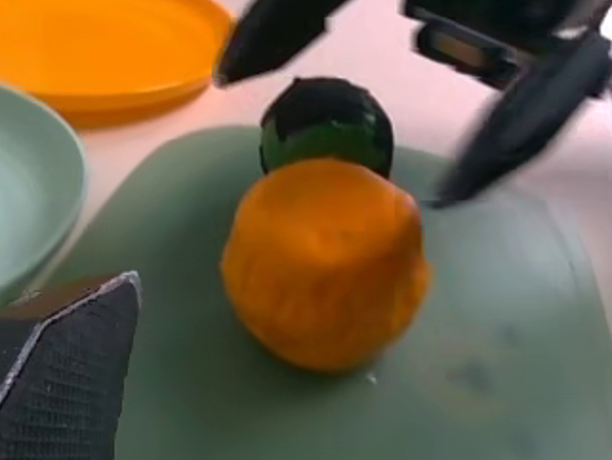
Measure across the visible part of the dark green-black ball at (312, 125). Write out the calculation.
Physical size ≈ 5.4 cm
Edges: (260, 125), (391, 127)
Size in the image = sqrt((391 - 260)^2 + (127 - 125)^2) = 131 px
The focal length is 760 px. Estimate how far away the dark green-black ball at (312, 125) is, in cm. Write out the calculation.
Distance from the camera = focal length * physical size / size in the image = 760 * 5.4 / 131 = 31.3 cm
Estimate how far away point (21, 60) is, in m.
0.411
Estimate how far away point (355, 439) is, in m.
0.234
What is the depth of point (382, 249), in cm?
23.0
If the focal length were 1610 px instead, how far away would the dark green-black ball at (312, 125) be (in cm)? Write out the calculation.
Distance from the camera = focal length * physical size / size in the image = 1610 * 5.4 / 131 = 66.4 cm
